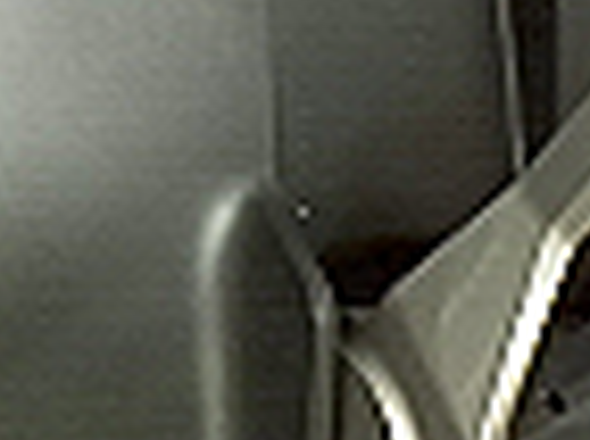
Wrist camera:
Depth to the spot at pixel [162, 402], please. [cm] 31.3
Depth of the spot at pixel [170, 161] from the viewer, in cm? 31.3
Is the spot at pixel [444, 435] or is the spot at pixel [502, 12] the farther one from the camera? spot at pixel [502, 12]
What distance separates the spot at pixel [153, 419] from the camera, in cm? 31.2
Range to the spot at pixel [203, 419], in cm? 32.2
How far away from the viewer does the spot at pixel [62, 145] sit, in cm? 29.3
